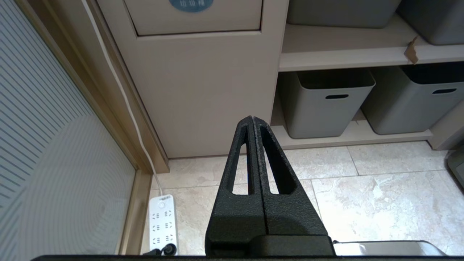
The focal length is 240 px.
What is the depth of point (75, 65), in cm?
52.3
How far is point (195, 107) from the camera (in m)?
0.770
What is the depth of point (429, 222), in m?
0.837
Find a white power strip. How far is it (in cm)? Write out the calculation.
Position in the image: (161, 207)
Edges: (163, 195), (164, 247)
Apparent span = √((164 − 163)² + (247 − 195)²) = 52 px
True span ≈ 18.3 cm
Depth = focal length × true span / apparent span = 240 × 18.3 / 52 = 84.5 cm
